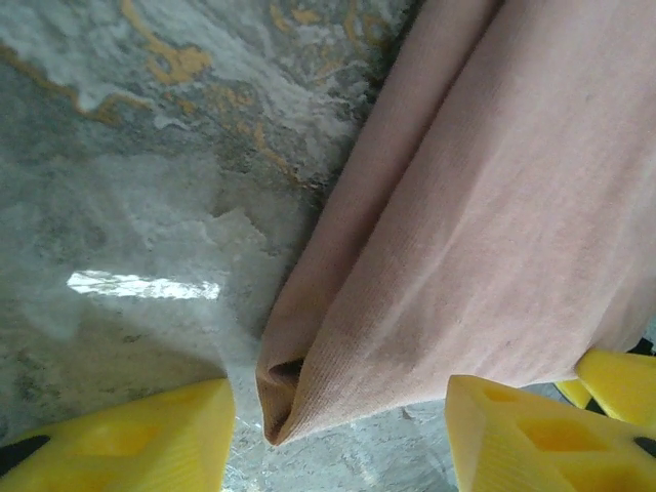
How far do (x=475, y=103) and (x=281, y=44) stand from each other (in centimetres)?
3.4

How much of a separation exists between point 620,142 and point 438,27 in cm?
8.6

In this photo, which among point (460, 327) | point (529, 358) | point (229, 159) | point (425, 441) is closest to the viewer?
point (229, 159)

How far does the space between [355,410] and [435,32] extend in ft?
0.262

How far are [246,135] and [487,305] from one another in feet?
0.287

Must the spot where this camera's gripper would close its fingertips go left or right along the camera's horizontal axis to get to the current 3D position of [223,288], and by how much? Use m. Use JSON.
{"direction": "left", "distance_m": 0.022}

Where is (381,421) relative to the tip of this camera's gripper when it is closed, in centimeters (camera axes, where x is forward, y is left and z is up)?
(7.7, -1.9, -3.9)

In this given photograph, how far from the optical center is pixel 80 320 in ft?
0.198

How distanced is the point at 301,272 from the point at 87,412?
4.5cm

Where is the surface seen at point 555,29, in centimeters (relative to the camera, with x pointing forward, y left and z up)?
(6.9, -3.8, 3.7)

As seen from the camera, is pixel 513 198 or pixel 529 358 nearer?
pixel 513 198

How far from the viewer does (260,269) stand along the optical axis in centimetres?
7.9

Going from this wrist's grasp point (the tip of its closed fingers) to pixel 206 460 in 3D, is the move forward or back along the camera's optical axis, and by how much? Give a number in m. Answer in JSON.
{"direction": "back", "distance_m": 0.019}

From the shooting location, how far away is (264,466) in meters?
0.124

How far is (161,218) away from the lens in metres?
0.060

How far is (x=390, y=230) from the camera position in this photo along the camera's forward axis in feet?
0.242

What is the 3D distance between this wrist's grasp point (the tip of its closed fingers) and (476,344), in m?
0.054

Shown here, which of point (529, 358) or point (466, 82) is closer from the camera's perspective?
point (466, 82)

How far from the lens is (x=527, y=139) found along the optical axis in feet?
0.288

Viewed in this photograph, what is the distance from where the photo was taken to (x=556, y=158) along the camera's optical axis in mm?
101

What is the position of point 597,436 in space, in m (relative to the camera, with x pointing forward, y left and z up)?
(0.064, -0.043, -0.031)

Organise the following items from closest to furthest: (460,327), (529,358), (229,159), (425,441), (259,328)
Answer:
(229,159) < (259,328) < (460,327) < (529,358) < (425,441)

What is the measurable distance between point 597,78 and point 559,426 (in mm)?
78

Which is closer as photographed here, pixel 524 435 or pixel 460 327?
pixel 524 435

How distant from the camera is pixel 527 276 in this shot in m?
0.126

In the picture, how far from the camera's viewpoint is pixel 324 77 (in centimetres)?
6.6

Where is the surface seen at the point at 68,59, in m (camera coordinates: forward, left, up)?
(0.044, 0.029, 0.021)
